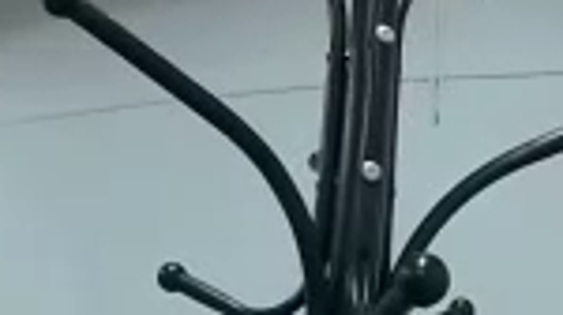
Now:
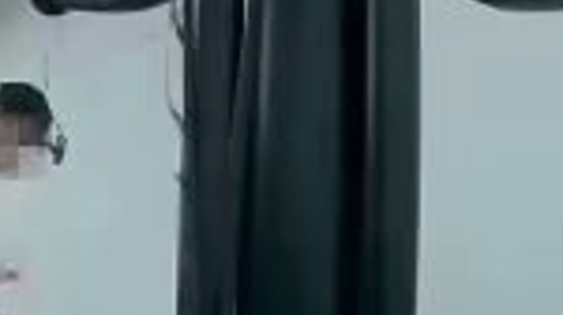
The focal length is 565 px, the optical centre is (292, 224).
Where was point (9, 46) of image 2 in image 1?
out of view
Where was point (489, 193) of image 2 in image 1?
out of view
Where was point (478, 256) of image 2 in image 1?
out of view
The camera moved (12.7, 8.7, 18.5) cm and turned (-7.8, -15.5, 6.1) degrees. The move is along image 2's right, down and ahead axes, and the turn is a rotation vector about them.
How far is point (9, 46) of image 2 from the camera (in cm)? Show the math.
In image 1: out of view, so can't triangulate
Depth ≈ 302.8 cm
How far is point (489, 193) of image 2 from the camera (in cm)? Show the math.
In image 1: out of view, so can't triangulate
Depth ≈ 136.8 cm
